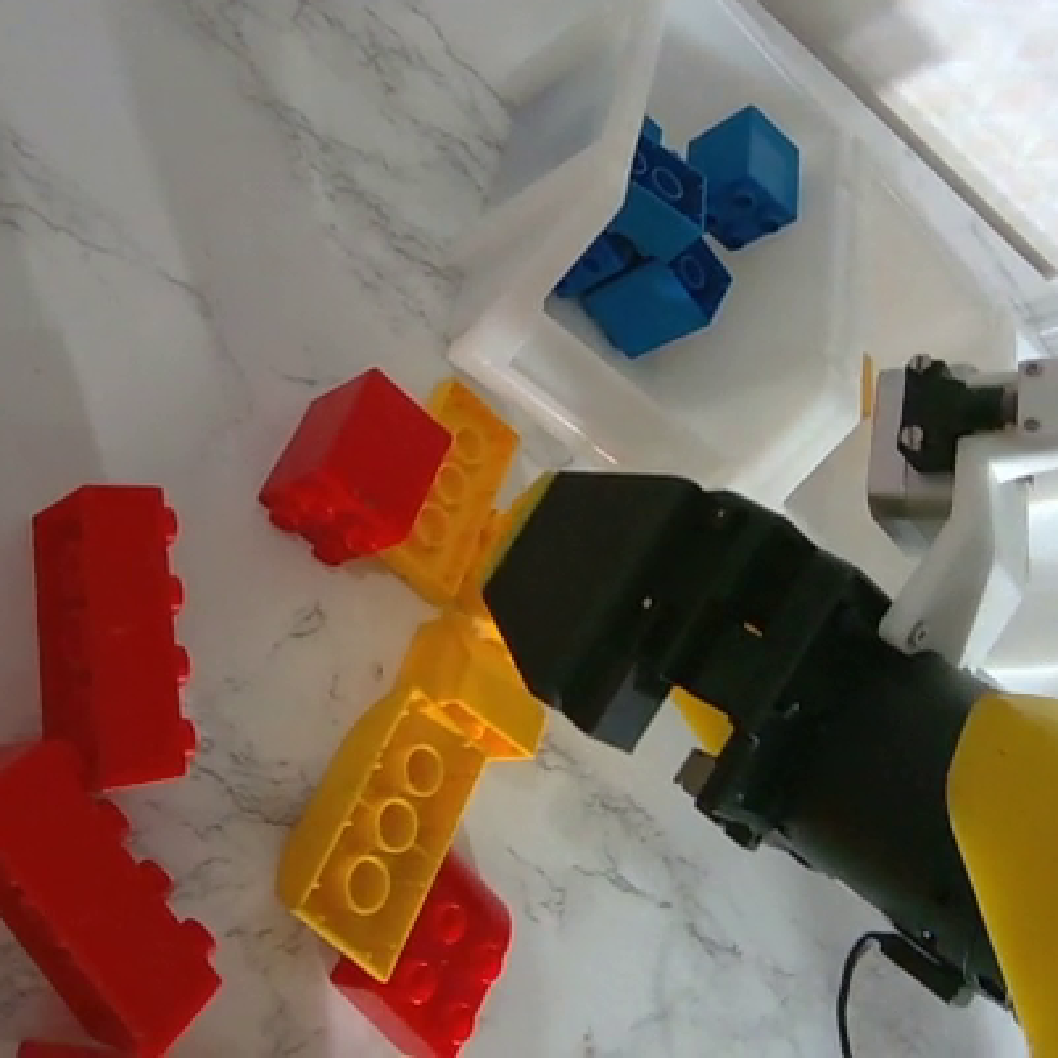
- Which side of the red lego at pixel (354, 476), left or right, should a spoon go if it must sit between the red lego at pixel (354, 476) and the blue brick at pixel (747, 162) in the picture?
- Right.
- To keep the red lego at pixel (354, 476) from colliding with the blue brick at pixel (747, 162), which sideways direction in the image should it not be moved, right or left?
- Right.
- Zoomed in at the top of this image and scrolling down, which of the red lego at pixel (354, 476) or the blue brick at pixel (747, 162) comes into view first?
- The blue brick.
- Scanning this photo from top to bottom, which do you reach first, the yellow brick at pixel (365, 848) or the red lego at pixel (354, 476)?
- The red lego.
